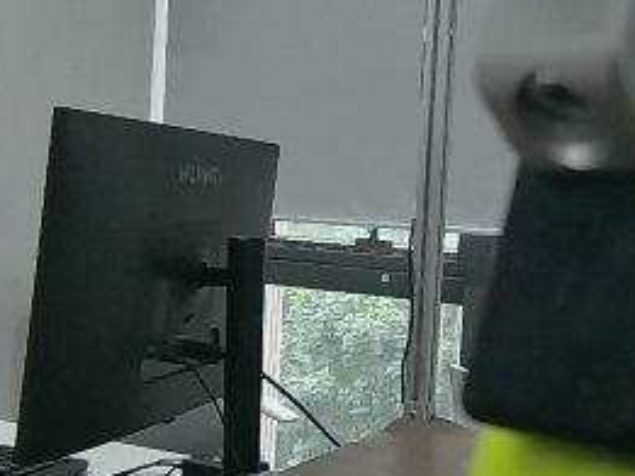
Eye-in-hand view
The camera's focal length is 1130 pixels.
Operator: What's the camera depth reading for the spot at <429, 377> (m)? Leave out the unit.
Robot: 1.420
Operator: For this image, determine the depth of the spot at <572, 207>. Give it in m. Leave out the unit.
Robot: 0.102
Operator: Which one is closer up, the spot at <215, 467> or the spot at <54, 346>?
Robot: spot at <54, 346>
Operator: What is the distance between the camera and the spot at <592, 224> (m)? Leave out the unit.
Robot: 0.101
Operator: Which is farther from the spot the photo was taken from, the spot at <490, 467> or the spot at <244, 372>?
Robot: spot at <244, 372>
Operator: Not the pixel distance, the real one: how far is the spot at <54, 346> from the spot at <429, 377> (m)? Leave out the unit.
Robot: 0.544
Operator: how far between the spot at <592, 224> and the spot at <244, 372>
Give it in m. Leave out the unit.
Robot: 1.131
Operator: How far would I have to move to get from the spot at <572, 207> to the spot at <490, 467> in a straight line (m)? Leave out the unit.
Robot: 0.033
